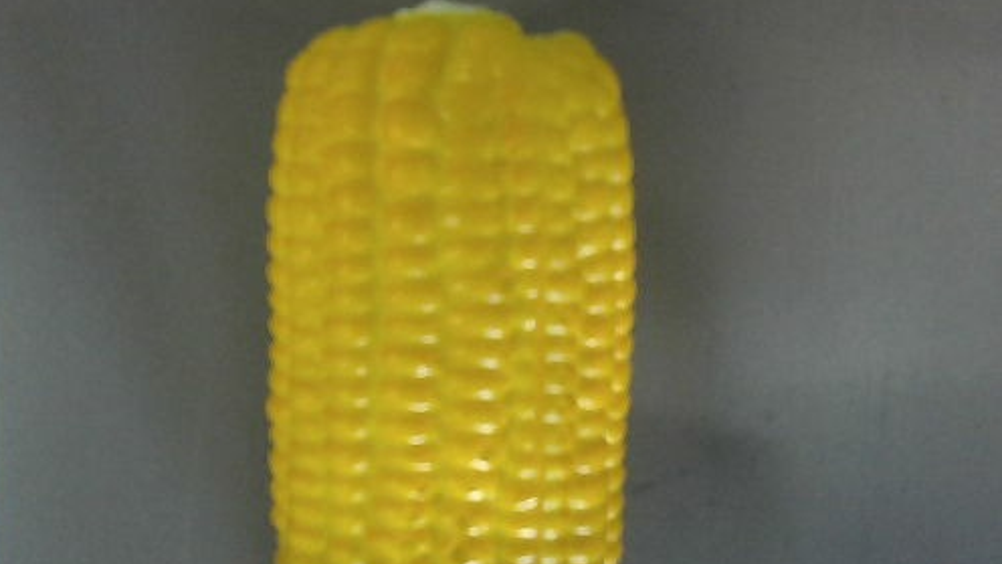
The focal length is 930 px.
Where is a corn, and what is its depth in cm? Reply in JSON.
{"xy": [451, 182], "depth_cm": 11.4}
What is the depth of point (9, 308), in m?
0.160
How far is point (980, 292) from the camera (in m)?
0.158
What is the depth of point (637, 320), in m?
0.159
